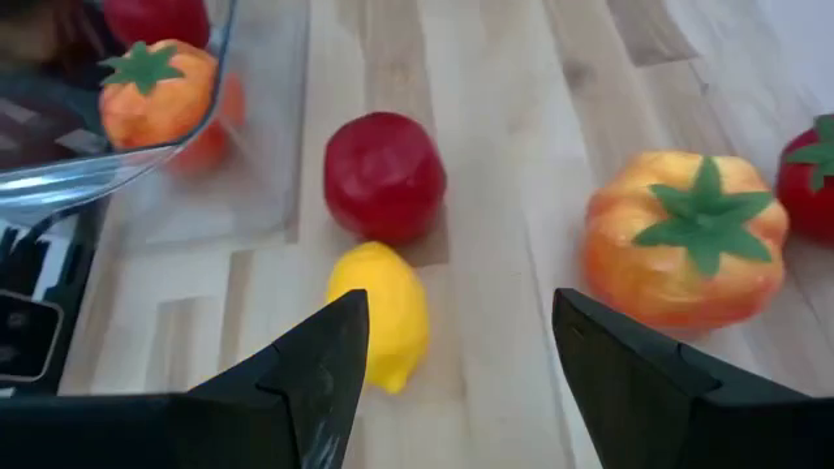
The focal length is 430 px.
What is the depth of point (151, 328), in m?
0.255
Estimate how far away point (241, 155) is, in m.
0.299
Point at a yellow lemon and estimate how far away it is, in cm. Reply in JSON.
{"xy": [379, 313], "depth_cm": 19.0}
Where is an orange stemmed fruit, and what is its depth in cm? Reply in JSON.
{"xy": [684, 235], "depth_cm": 16.3}
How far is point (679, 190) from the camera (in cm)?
16.7
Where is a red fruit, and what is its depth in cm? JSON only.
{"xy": [385, 176], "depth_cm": 20.5}
